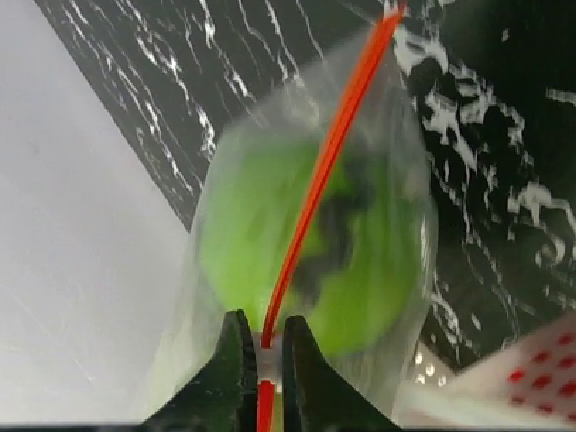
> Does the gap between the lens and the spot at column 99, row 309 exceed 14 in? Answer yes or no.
yes
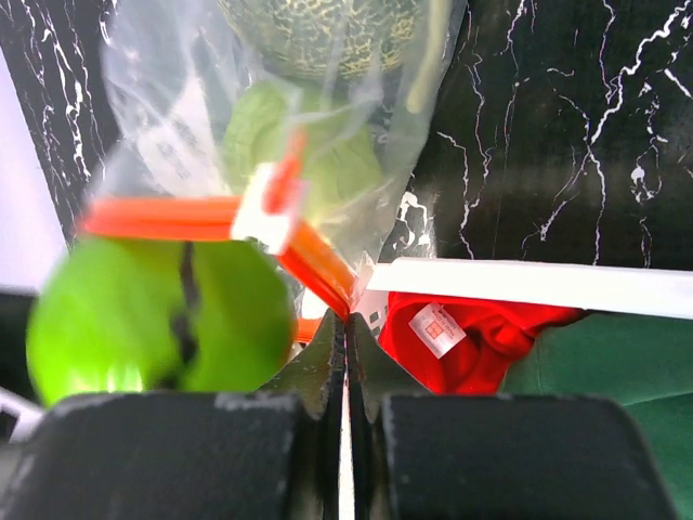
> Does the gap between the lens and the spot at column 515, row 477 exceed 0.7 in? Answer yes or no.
yes
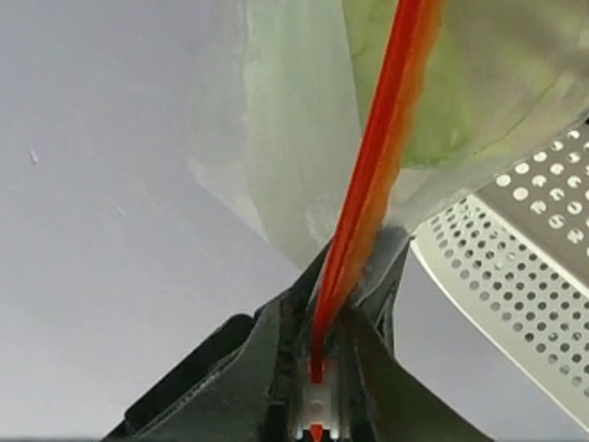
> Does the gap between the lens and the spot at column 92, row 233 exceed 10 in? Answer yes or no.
yes
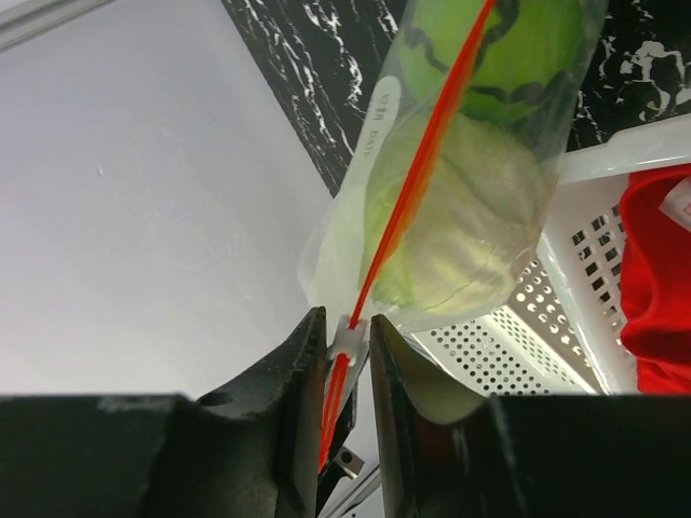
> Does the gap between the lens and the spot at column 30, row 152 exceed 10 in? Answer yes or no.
yes
